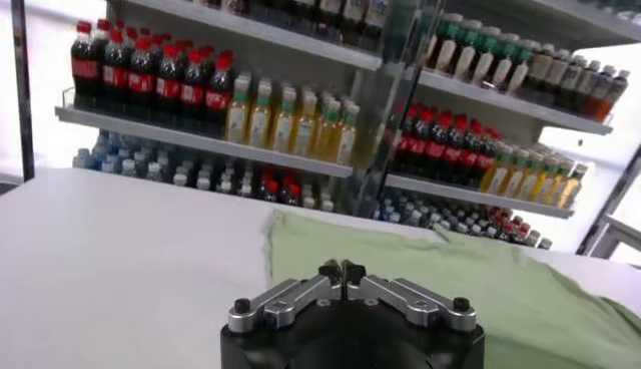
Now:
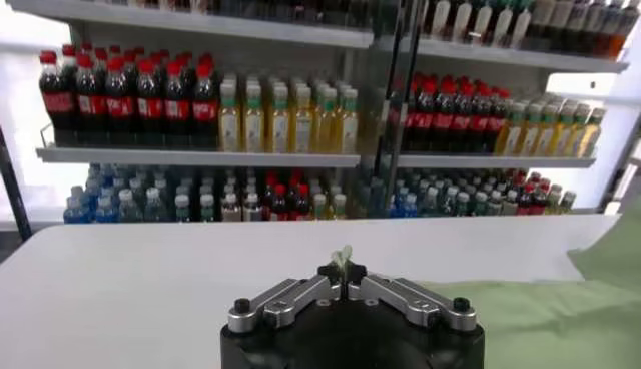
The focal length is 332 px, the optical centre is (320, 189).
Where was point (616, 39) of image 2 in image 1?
[604, 104]
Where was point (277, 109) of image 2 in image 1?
[283, 111]
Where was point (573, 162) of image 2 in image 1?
[552, 211]
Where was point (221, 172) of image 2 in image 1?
[221, 162]
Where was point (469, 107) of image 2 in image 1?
[461, 141]
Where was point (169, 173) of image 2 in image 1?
[172, 154]
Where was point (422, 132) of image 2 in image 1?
[414, 157]
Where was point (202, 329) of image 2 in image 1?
[180, 266]
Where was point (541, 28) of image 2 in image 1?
[537, 82]
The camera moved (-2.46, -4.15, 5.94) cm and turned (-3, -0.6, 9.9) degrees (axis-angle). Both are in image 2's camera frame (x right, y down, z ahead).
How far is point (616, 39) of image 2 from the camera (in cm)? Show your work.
In image 1: (604, 104)
Lens distortion: small
Without the rotation = (604, 104) rotated by (3, 0.6, -9.9) degrees = (595, 35)
Shift in x = 595 − 616 = -21 px
Pixels from centre = 595 − 320 = 275 px
Depth = (focal length × move right − pixels from centre × move ahead) ÷ shift = (332 × (-2.46) − 275 × 5.94) ÷ (-21) = (-816.72 − 1633.5) ÷ (-21) = -2450.22 ÷ (-21) = 116.7 cm
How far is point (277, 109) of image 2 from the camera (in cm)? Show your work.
In image 1: (283, 111)
Lens distortion: small
Without the rotation = (283, 111) rotated by (3, 0.6, -9.9) degrees = (272, 100)
Shift in y = 100 − 109 = -9 px, too small to triangulate
Estimated depth ≈ 96.1 cm
